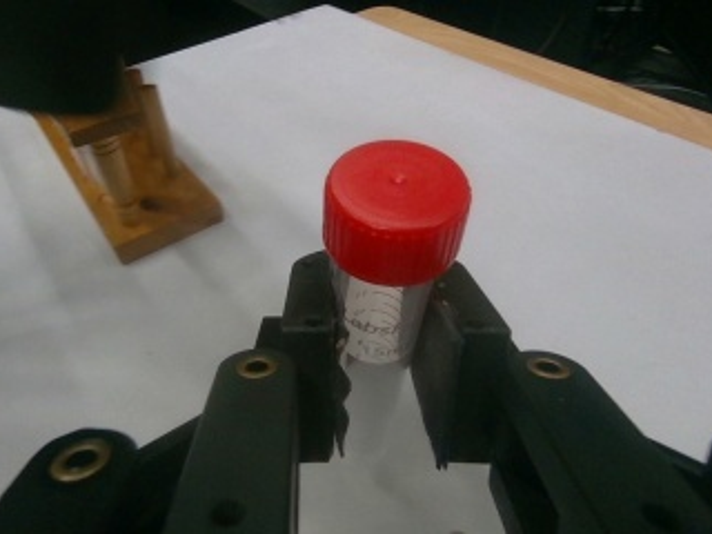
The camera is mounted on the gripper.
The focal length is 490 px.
Can you tell how far the red cap at pixel (394, 205) is from the camera? Report lengths in centimetres.
=> ~5.6 centimetres.
Depth comparison between the spot at (541, 297) and the spot at (535, 76): which is farther?
=> The spot at (535, 76).
i need the depth for the spot at (83, 176)
Report lengths in centimetres.
=> ~30.9 centimetres.
Depth of the spot at (601, 145) from the viewer? Report lengths in centimetres.
=> ~35.7 centimetres.
From the camera, how far is the spot at (684, 285)? Report lengths in centimetres.
=> ~26.3 centimetres.
what is distance of the spot at (85, 419) to the camera
Report lengths in centimetres.
=> ~20.5 centimetres.
How far does the spot at (196, 406) lie from the point of view of this shot? Report lengths in centimetres.
=> ~21.1 centimetres.
